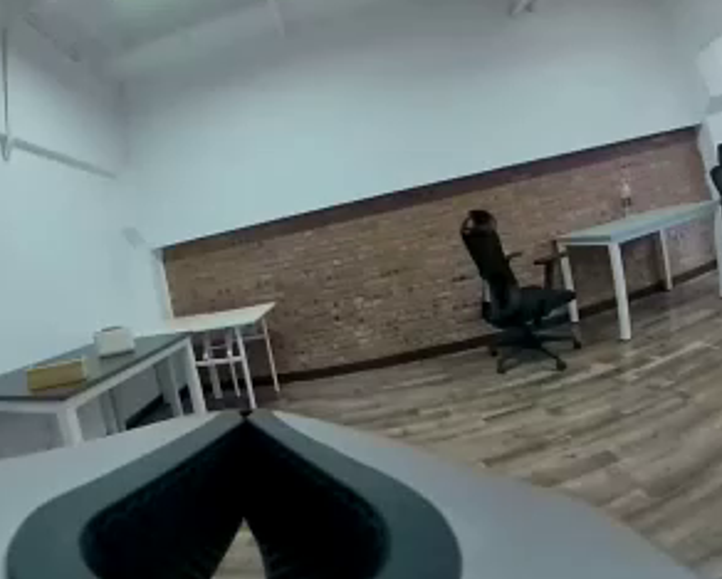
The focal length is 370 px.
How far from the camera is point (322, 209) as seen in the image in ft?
9.883

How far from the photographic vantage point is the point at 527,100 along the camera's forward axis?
2884 mm

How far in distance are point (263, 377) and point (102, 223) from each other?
1.862 m

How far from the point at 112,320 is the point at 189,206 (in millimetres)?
1139

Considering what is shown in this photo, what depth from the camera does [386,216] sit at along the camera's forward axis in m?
3.047

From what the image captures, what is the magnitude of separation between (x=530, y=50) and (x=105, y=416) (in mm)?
4376

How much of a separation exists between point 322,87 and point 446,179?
1238mm

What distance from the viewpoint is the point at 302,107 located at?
2.795 meters

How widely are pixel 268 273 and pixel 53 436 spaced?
78.63 inches

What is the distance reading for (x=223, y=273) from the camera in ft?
9.959

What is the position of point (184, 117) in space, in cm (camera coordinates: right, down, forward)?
(-147.2, -148.7, 273.9)

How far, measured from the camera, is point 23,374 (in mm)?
1271

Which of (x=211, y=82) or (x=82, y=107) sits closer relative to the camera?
(x=82, y=107)

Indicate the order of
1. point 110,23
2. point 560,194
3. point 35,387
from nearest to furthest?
point 35,387, point 110,23, point 560,194

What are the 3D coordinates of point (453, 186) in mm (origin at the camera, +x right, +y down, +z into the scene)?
(775, -817, 3045)

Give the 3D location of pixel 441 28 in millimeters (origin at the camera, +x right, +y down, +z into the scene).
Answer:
(788, -2144, 2783)

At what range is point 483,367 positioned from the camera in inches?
109.52

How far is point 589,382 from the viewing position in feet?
7.227

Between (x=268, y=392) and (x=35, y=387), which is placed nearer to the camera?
(x=35, y=387)

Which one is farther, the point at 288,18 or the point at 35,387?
the point at 288,18

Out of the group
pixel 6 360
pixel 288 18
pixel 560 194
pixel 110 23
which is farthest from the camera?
pixel 560 194

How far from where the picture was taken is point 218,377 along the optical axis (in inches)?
122.75

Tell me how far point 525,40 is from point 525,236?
166.4 centimetres
